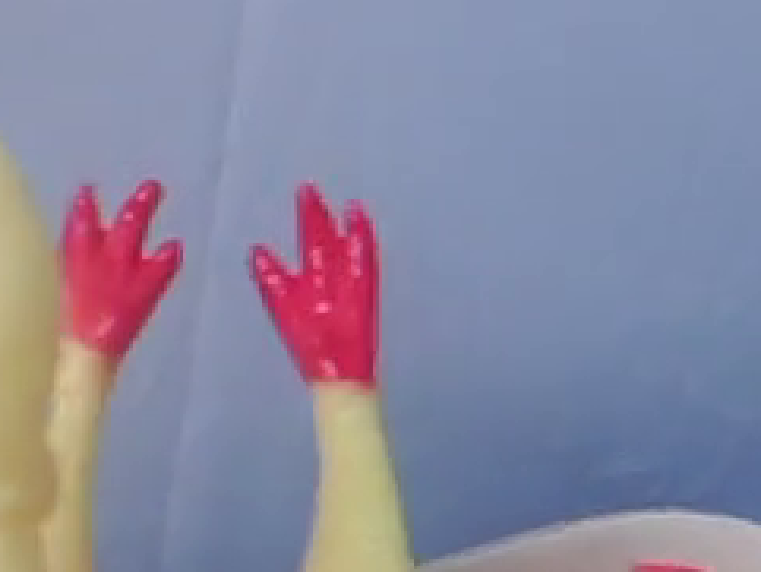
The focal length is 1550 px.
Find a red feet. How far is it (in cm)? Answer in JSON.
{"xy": [329, 301], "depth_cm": 31.9}
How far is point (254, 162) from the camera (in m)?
0.51
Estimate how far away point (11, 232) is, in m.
0.18
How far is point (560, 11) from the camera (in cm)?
53.3
